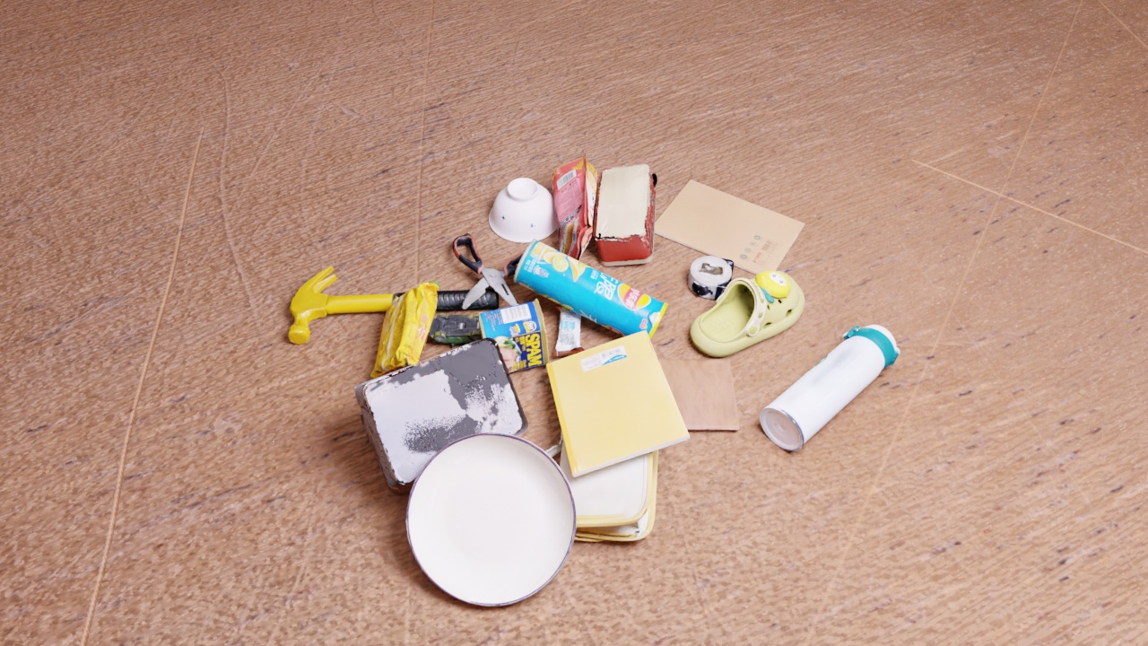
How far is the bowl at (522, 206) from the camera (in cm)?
131.9
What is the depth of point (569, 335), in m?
1.160
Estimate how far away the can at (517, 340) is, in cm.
111.2
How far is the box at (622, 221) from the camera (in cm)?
128.7
